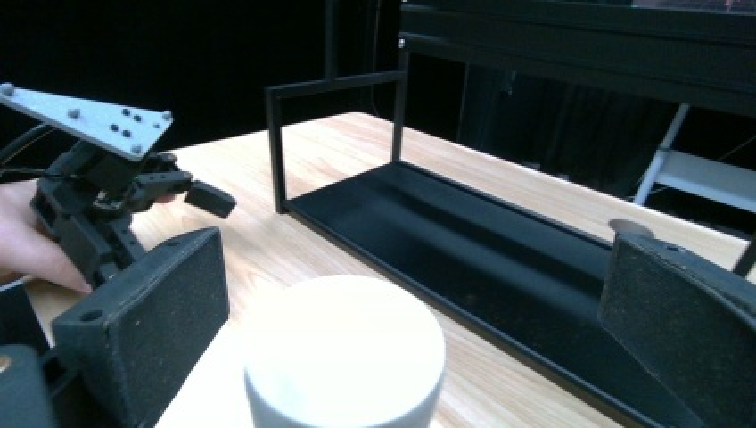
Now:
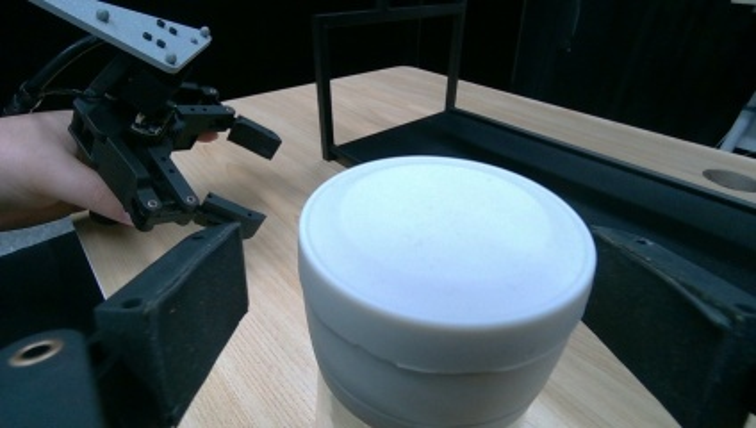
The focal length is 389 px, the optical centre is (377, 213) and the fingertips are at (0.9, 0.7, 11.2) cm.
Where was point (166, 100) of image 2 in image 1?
[128, 179]
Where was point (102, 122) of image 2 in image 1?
[66, 200]
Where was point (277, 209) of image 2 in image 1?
[233, 264]
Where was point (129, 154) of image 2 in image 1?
[91, 229]
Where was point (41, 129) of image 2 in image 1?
[2, 204]
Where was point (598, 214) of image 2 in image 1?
[516, 266]
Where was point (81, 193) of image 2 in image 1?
[41, 266]
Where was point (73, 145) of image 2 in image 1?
[33, 217]
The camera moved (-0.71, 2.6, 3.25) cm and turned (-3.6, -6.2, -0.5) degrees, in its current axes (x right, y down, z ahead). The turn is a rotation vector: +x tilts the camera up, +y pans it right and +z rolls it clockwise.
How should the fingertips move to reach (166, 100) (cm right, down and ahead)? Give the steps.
Match in image 1: (128, 179)
Lens distortion: small
With the camera's turn undone = (128, 179) rotated by (3.6, 6.2, 0.5) degrees = (183, 155)
Disparity in y = 155 - 100 = 55 px
Pixels from centre = 155 - 213 = -58 px
Depth = (focal length × move down - pixels from centre × move ahead) / disparity = (389 × 2.6 - (-58) × 3.25) / 55 = (1011.4 - (-188.5)) / 55 = 1199.9 / 55 = 21.8 cm
Right of the camera = (x - centre x) × depth / focal length = (166 - 377) × 21.8 / 389 = -11.8 cm
Down from the camera = (y - centre y) × depth / focal length = (100 - 213) × 21.8 / 389 = -6.3 cm
Offset = (right, down, depth) - fingertips = (-11.8, -6.3, 21.8) - (0.9, 0.7, 11.2) = (-12.7, -7.0, 10.6) cm
Between the fingers? no
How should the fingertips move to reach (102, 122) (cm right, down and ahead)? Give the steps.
Match in image 1: (66, 200)
Lens distortion: small
With the camera's turn undone = (66, 200) rotated by (3.6, 6.2, 0.5) degrees = (129, 175)
Disparity in y = 175 - 122 = 53 px
Pixels from centre = 175 - 213 = -38 px
Depth = (focal length × move down - pixels from centre × move ahead) / disparity = (389 × 2.6 - (-38) × 3.25) / 53 = (1011.4 - (-123.5)) / 53 = 1134.9 / 53 = 21.4 cm
Right of the camera ≈ -15.3 cm
Down from the camera ≈ -5.1 cm
Offset = (right, down, depth) - fingertips = (-15.3, -5.1, 21.4) - (0.9, 0.7, 11.2) = (-16.2, -5.8, 10.2) cm
Between the fingers? no
